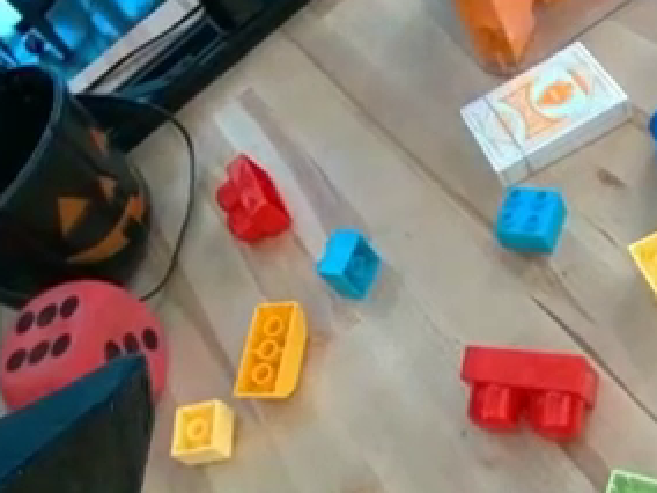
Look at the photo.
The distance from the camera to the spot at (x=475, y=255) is 46.4 cm.
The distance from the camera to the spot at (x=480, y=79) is 54.4 cm.
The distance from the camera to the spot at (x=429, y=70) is 57.7 cm.
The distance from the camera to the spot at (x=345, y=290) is 48.3 cm.
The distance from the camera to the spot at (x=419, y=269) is 48.0 cm.
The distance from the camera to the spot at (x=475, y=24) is 52.0 cm.
